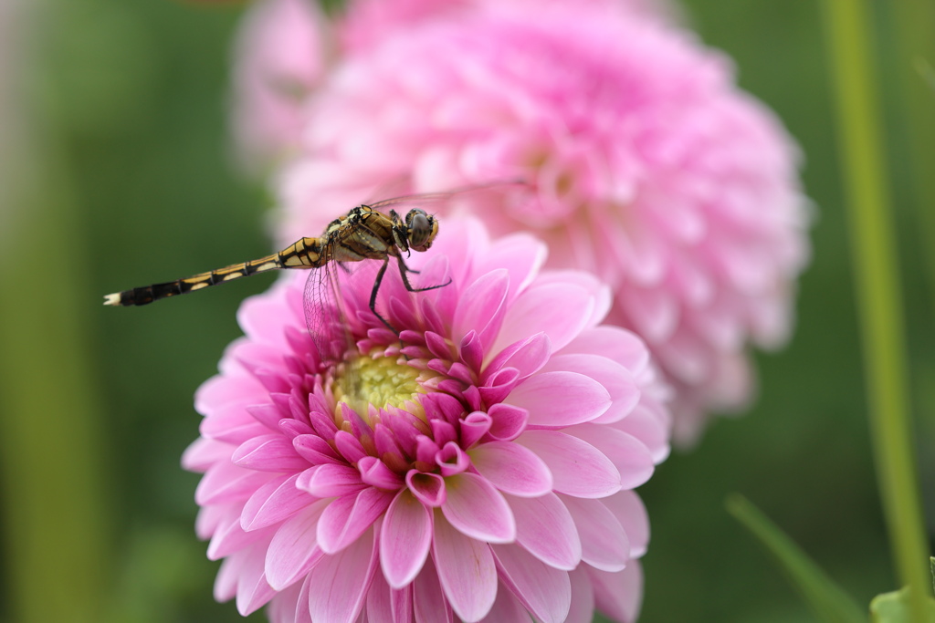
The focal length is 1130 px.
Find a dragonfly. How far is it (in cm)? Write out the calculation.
Pixel: (322, 255)
Edges: (104, 303), (437, 230)
Size in pixels = sqrt((437 - 104)^2 + (303 - 230)^2) = 341 px
Physical size ≈ 4.0 cm
Distance from the camera = focal length * physical size / size in pixels = 1130 * 4.0 / 341 = 13.3 cm
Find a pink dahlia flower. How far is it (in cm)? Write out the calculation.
Pixel: (587, 171)
Edges: (348, 59), (796, 272)
Size in pixels = sqrt((796 - 348)^2 + (272 - 59)^2) = 496 px
Physical size ≈ 7.3 cm
Distance from the camera = focal length * physical size / size in pixels = 1130 * 7.3 / 496 = 16.6 cm
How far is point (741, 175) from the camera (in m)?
0.175
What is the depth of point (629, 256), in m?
0.155
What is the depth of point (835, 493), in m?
0.213
